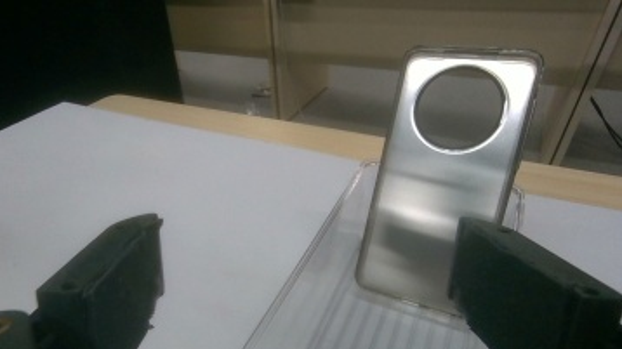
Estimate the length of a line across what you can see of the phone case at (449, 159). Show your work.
True size ≈ 16.4 cm
Edge pixels: (416, 302), (476, 51)
Size in pixels = √((476 - 416)² + (302 - 51)²) = 258 px
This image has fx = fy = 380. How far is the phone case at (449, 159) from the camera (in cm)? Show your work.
Depth = focal length × true size / size in pixels = 380 × 16.4 / 258 = 24.2 cm
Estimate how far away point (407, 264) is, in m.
0.25
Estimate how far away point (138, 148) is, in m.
0.47
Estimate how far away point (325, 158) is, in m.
0.42
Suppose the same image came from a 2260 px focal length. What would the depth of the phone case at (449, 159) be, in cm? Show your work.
Depth = focal length × true size / size in pixels = 2260 × 16.4 / 258 = 143.7 cm
